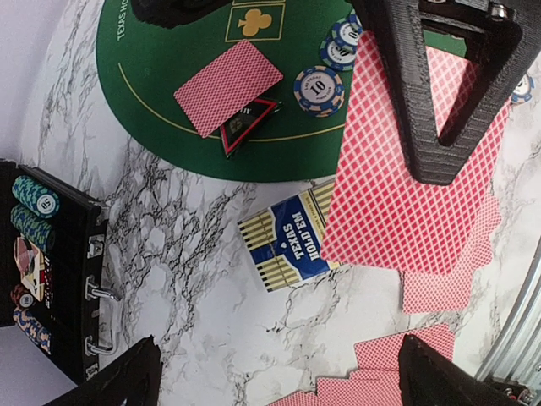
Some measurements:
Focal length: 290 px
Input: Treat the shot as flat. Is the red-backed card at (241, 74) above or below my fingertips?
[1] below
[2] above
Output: [2] above
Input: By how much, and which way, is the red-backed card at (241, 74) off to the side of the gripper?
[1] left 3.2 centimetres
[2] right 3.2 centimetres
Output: [1] left 3.2 centimetres
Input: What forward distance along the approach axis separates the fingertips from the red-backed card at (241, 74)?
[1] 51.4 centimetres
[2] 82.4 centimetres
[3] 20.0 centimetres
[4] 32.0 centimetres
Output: [3] 20.0 centimetres
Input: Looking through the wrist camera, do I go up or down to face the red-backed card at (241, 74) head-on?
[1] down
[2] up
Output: [2] up
